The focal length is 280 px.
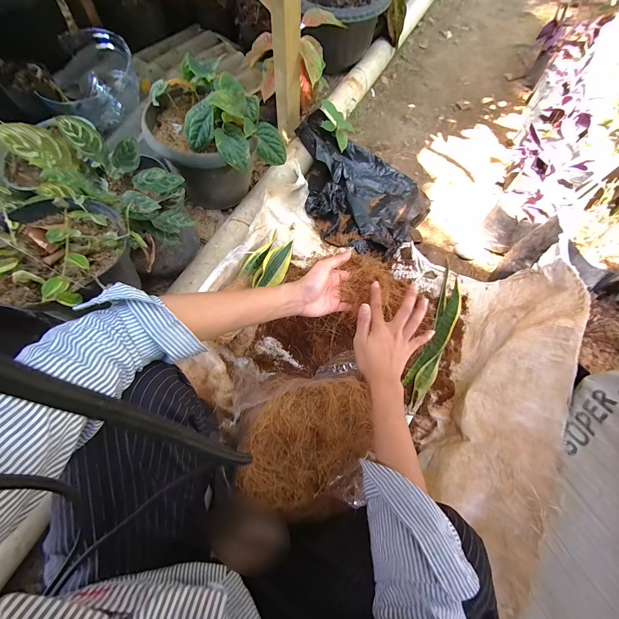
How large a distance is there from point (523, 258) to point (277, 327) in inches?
24.49

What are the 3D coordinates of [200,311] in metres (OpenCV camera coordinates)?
(-0.118, 0.002, 0.305)

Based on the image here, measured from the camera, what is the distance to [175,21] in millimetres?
937

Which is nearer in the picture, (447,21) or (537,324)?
(537,324)

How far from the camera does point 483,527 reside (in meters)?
0.48

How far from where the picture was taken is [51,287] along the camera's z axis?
0.29 metres

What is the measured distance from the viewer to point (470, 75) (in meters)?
1.15

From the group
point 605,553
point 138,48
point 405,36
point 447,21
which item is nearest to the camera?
point 605,553

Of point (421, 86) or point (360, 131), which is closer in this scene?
point (360, 131)

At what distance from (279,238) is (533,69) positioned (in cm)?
134.3

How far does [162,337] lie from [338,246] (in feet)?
1.93

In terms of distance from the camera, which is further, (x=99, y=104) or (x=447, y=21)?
(x=447, y=21)

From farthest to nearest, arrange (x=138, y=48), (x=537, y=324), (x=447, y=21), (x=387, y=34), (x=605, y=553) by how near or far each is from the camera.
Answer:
(x=447, y=21)
(x=387, y=34)
(x=138, y=48)
(x=537, y=324)
(x=605, y=553)

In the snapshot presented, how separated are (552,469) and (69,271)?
0.78m

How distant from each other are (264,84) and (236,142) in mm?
343

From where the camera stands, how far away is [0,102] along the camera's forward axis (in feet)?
2.74

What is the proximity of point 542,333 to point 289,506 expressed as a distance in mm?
526

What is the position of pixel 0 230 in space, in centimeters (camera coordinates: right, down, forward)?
(-36.2, -9.2, 33.1)

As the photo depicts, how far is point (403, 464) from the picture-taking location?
30.4 centimetres

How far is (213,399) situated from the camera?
24.28 inches

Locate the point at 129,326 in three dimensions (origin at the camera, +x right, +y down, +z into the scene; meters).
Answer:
(-0.162, 0.015, 0.254)

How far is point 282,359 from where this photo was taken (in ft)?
2.15

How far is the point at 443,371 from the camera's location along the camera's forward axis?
67.4cm
